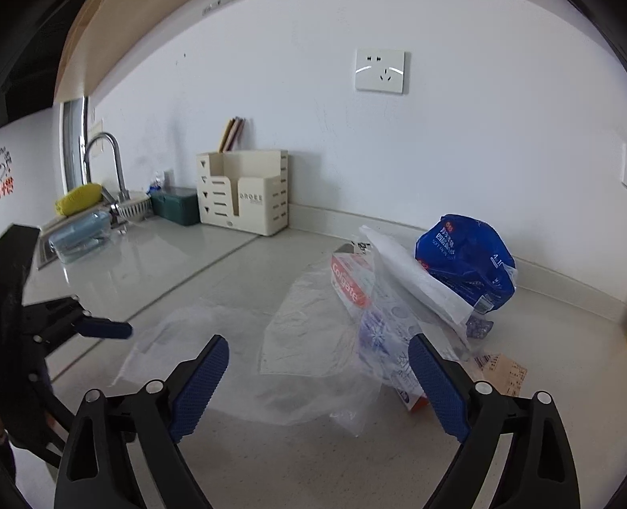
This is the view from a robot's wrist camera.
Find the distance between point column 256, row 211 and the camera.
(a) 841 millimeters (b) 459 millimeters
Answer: (b)
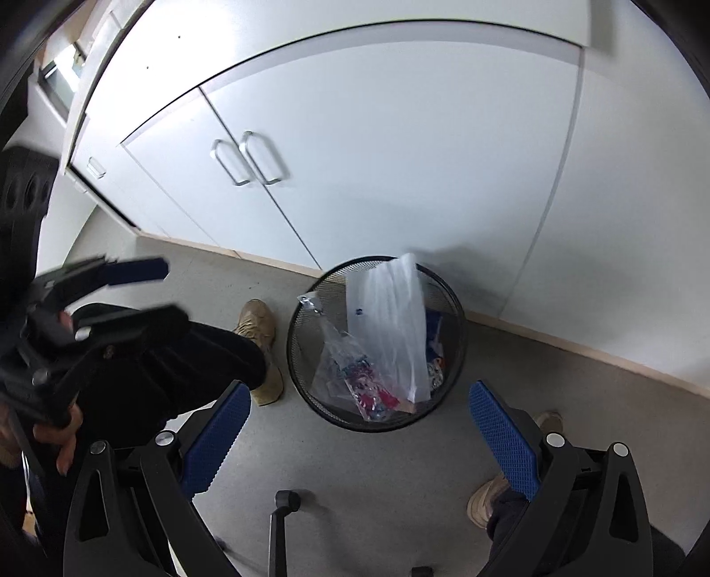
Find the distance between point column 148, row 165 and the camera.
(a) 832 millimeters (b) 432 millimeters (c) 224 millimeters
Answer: (b)
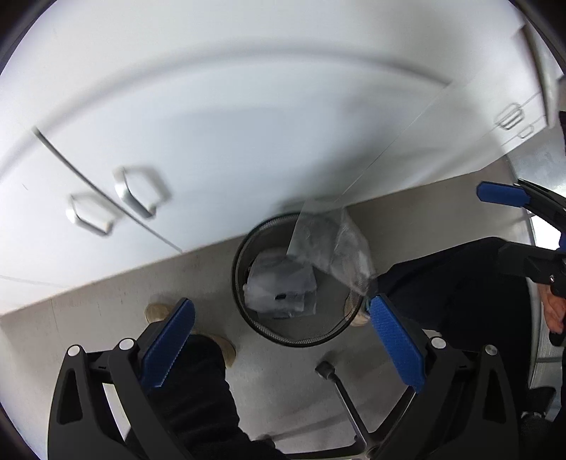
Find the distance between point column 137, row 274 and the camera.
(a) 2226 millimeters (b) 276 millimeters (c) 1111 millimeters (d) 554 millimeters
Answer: (d)
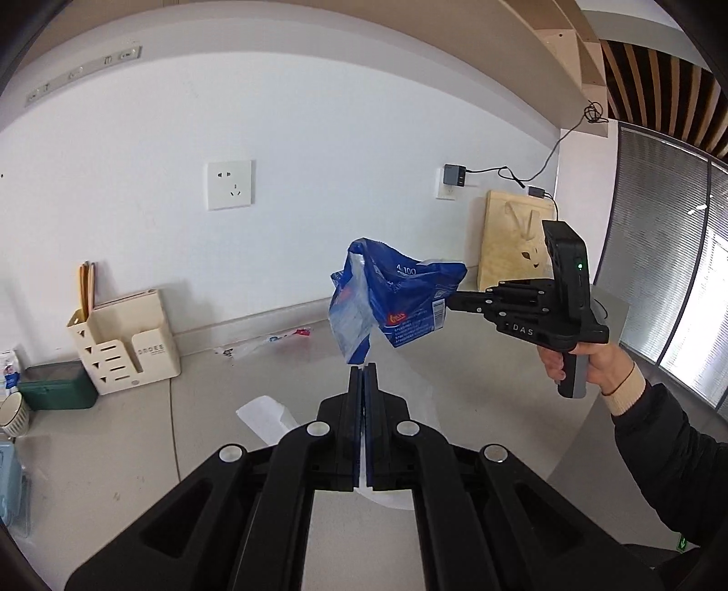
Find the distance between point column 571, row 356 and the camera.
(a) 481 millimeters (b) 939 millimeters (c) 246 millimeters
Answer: (c)
